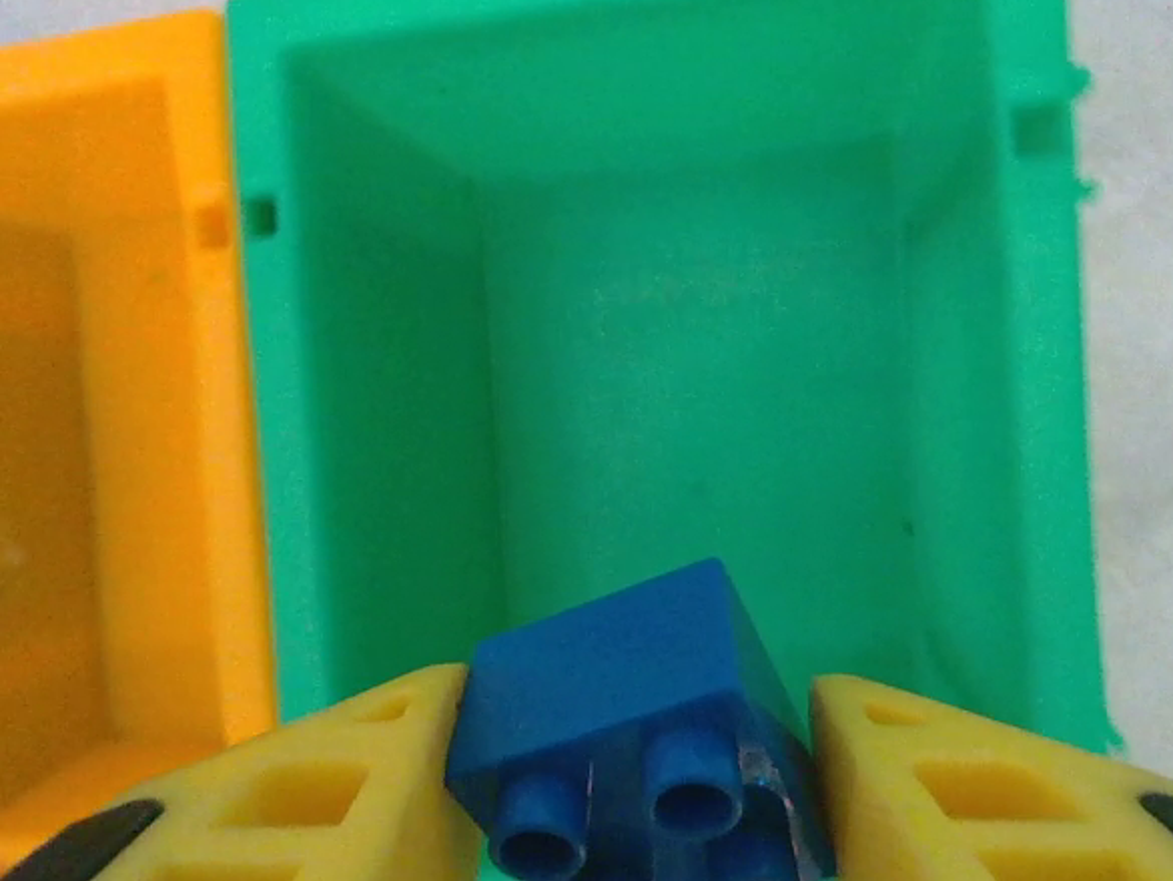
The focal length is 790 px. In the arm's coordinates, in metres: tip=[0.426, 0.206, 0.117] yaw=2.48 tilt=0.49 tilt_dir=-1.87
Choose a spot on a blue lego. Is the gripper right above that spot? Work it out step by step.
Blue lego: pixel (630, 757)
Going straight down, the gripper lands at: (644, 715)
Error right in the image: about 0.002 m
Error up in the image: about 0.004 m
Image right, in the arm's axes = (cos(yaw), sin(yaw)) = (cos(2.48), sin(2.48)) = (-0.789, 0.614)
Image up, in the arm's axes = (-sin(yaw), cos(yaw)) = (-0.614, -0.789)
Move = error right * image right + error up * image up = 0.002 * (-0.789, 0.614) + 0.004 * (-0.614, -0.789) = (-0.004, -0.002) m
Goal = tip + move = (0.426, 0.206) + (-0.004, -0.002) = (0.422, 0.204) m
Distance to move = sqrt((-0.004)^2 + (-0.002)^2) = 0.004 m
Lined up (within 0.02 m)? 0.004 < 0.02, so yes
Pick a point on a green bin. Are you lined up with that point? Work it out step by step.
Green bin: pixel (662, 245)
Going straight down, the gripper lands at: (644, 715)
Error right in the image: about -0.012 m, ignoring height (the point only appears right of the landing spot because of the viewpoint)
Error up in the image: about 0.076 m
Image right, in the arm's axes = (cos(yaw), sin(yaw)) = (cos(2.48), sin(2.48)) = (-0.789, 0.614)
Image up, in the arm's axes = (-sin(yaw), cos(yaw)) = (-0.614, -0.789)
Move = error right * image right + error up * image up = -0.012 * (-0.789, 0.614) + 0.076 * (-0.614, -0.789) = (-0.037, -0.067) m
Goal = tip + move = (0.426, 0.206) + (-0.037, -0.067) = (0.389, 0.139) m
Distance to move = sqrt((-0.037)^2 + (-0.067)^2) = 0.077 m
Lined up (within 0.02 m)? 0.077 >= 0.02, so no
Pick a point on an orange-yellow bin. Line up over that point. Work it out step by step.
Orange-yellow bin: pixel (135, 671)
Going straight down, the gripper lands at: (644, 715)
Error right in the image: about -0.164 m
Error up in the image: about -0.032 m, ignoring height (the point only appears above the landing spot because of the viewpoint)
Image right, in the arm's axes = (cos(yaw), sin(yaw)) = (cos(2.48), sin(2.48)) = (-0.789, 0.614)
Image up, in the arm's axes = (-sin(yaw), cos(yaw)) = (-0.614, -0.789)
Move = error right * image right + error up * image up = -0.164 * (-0.789, 0.614) + (-0.032) * (-0.614, -0.789) = (0.149, -0.075) m
Goal = tip + move = (0.426, 0.206) + (0.149, -0.075) = (0.575, 0.131) m
Distance to move = sqrt(0.149^2 + (-0.075)^2) = 0.167 m
Lined up before the move (within 0.02 m)? 0.167 >= 0.02, so no
